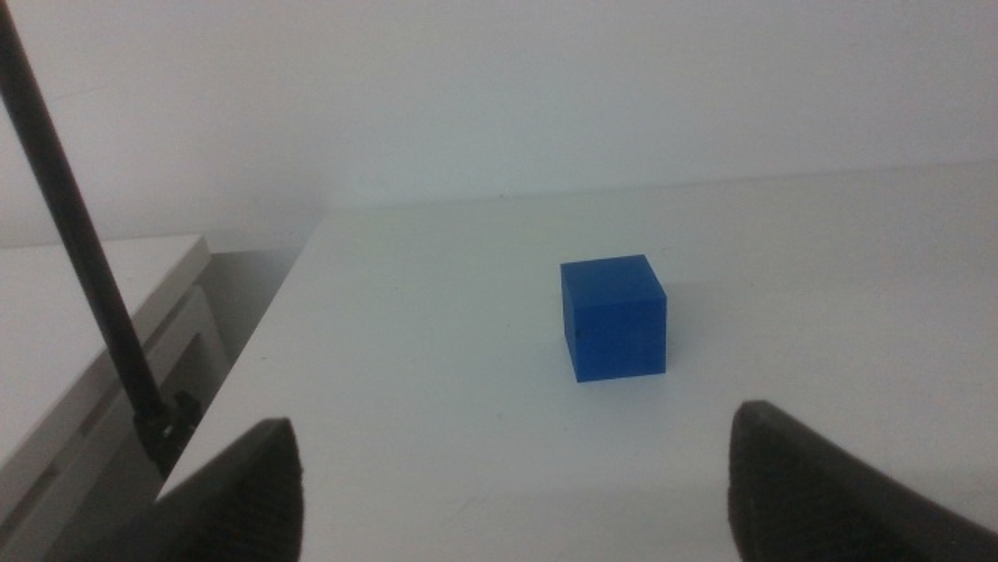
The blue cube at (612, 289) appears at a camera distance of thirty-eight centimetres.
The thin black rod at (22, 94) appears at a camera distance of thirty-nine centimetres.
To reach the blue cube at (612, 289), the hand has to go right.
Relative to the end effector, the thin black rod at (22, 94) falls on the left.
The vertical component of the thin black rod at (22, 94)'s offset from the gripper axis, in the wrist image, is two centimetres up.
